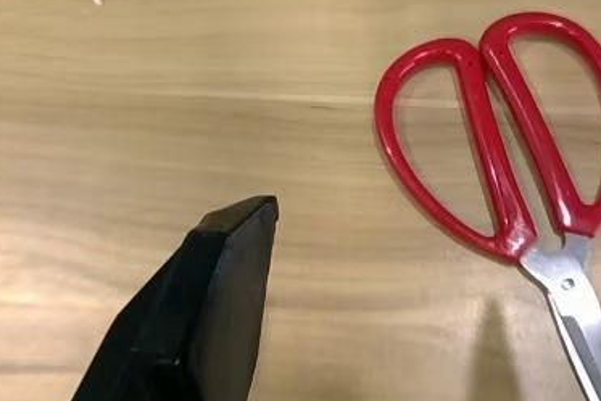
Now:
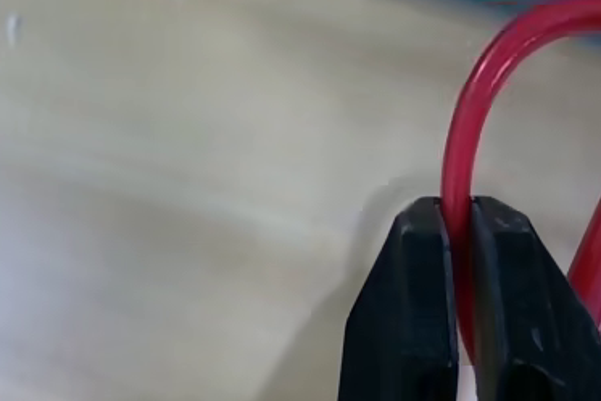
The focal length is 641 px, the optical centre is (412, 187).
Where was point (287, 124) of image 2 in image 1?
[336, 22]
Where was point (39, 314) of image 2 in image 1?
[199, 204]
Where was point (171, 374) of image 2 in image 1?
[304, 223]
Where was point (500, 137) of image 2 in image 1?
out of view
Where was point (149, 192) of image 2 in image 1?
[247, 100]
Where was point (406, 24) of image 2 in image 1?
out of view
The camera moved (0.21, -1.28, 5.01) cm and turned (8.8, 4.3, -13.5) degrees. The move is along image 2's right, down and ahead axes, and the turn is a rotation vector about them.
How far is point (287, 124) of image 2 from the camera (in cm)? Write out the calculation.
Same point in image 1: (336, 22)
Lens distortion: small
Without the rotation = (336, 22) rotated by (-8.8, -4.3, 13.5) degrees = (319, 104)
Shift in x = 319 - 287 = 32 px
Pixels from centre = 319 - 412 = -93 px
Depth = (focal length * move right - pixels from centre * move ahead) / shift = (641 * 0.21 - (-93) * 5.01) / 32 = (134.61 - (-465.93)) / 32 = 600.54 / 32 = 18.8 cm
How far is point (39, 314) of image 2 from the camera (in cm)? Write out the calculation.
Same point in image 1: (199, 204)
Lens distortion: small
Without the rotation = (199, 204) rotated by (-8.8, -4.3, 13.5) degrees = (132, 246)
Shift in x = 132 - 39 = 93 px
Pixels from centre = 132 - 412 = -280 px
Depth = (focal length * move right - pixels from centre * move ahead) / shift = (641 * 0.21 - (-280) * 5.01) / 93 = (134.61 - (-1402.8)) / 93 = 1537.41 / 93 = 16.5 cm
